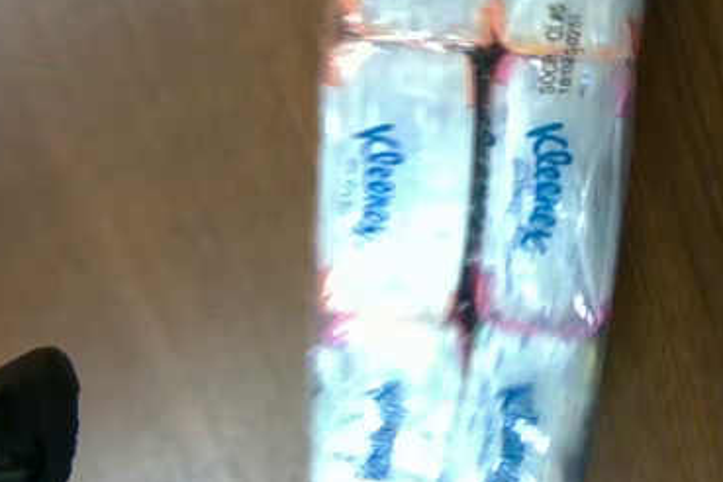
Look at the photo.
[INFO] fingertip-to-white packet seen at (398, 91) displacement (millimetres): 5 to the left, 30 up, 44 forward
